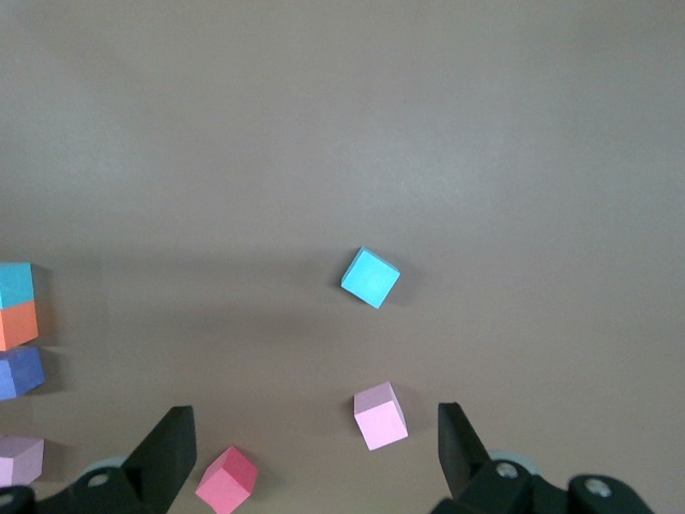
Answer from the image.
Starting at the middle of the photo, does the path to the red cube located at [227, 480] head towards or away from the right border? Return JSON. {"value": "away from"}
Would 'it's to the left of the red cube located at [227, 480]' be a correct hint for locating the pink cube located at [380, 414] in this photo? Return JSON. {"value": "no"}
After turning the picture upside down, would the red cube located at [227, 480] end up nearer the top edge than the teal cube located at [370, 278]? Return JSON. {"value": "yes"}
Suppose the wrist-camera picture is spun 180 degrees. Of the teal cube located at [370, 278] or the pink cube located at [380, 414], which ends up closer to the image's bottom? Return JSON. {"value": "the teal cube"}
